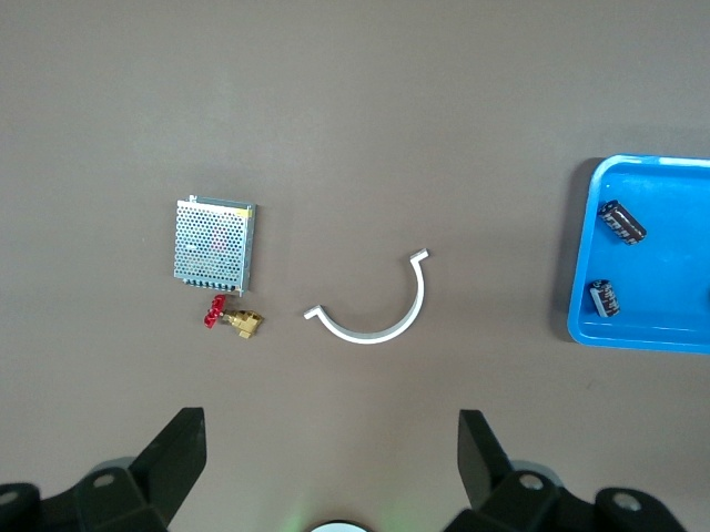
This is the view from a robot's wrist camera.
Width-wise, the perforated metal box at (215, 227) comes in at 4.2 inches.
Taking depth into account, the perforated metal box at (215, 227) and the tray at (659, 276) are 24.8 inches apart.
From the lens, the electrolytic capacitor at (627, 227) is about 22.2 inches away.
